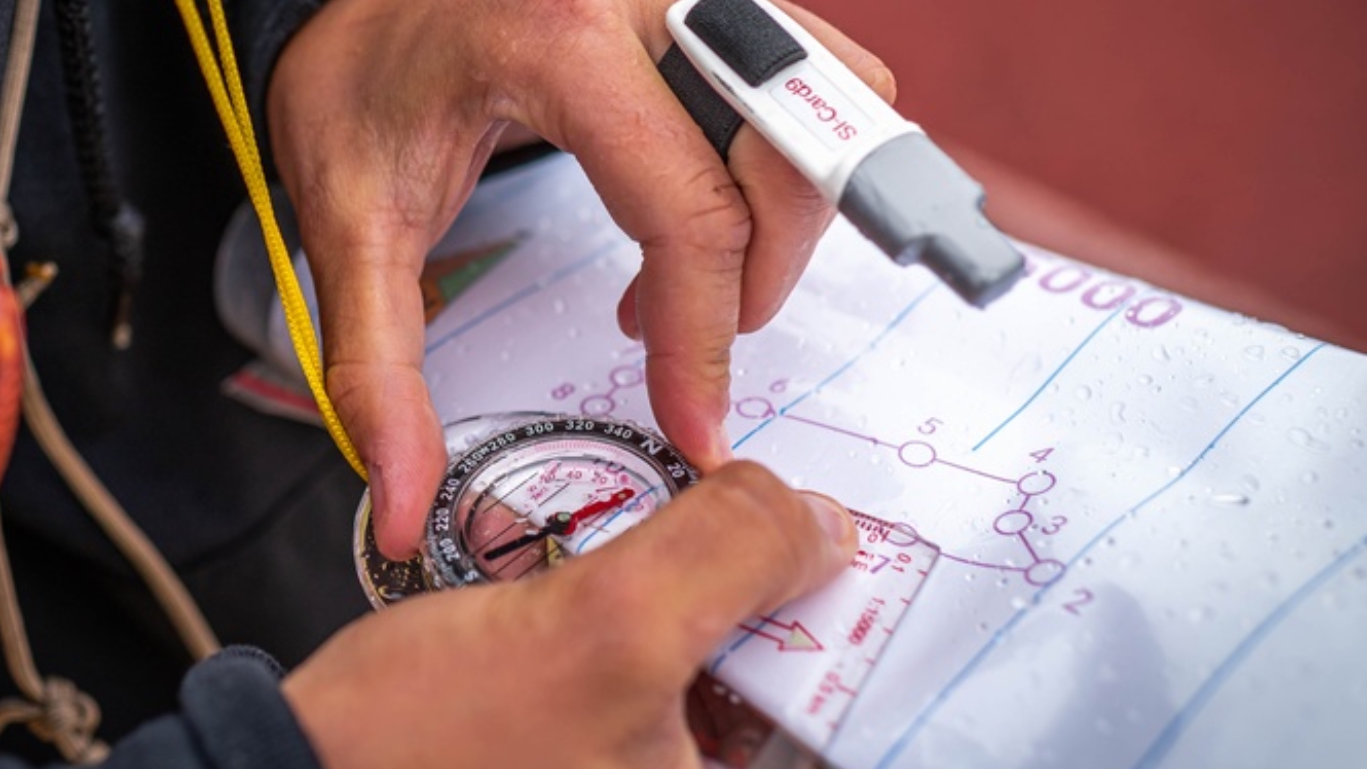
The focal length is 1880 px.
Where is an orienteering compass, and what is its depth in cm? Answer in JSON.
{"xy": [607, 496], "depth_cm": 28.2}
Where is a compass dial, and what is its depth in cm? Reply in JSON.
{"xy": [527, 500], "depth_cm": 28.2}
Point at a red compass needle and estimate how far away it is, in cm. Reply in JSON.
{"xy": [562, 525], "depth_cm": 27.7}
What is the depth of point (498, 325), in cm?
31.9
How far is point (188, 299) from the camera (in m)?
0.364
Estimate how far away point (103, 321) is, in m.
0.349
